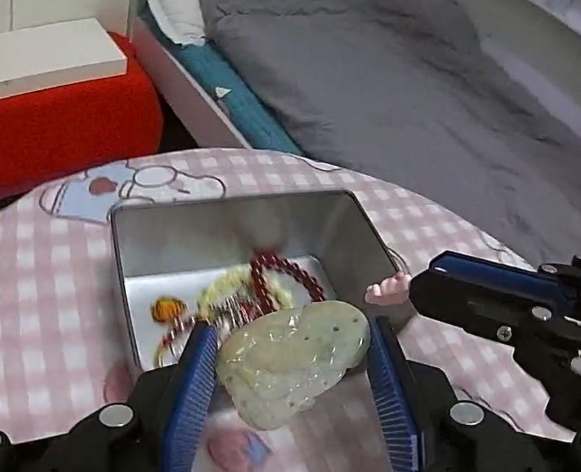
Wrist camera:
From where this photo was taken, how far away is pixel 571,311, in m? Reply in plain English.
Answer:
The camera is separated from pixel 571,311 by 0.145m.
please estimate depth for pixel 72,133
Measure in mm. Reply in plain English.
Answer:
Pixel 72,133 lies at roughly 1019mm from the camera.
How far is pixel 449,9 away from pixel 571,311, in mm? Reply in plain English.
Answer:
Measured in 3D, the distance from pixel 449,9 to pixel 571,311 is 1680mm.
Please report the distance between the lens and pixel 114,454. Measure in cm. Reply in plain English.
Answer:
Pixel 114,454 appears at a camera distance of 6.9cm.
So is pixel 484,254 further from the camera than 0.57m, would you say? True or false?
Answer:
False
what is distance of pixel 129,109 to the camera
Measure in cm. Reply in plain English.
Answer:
In this image, the depth of pixel 129,109 is roughly 109.0cm.
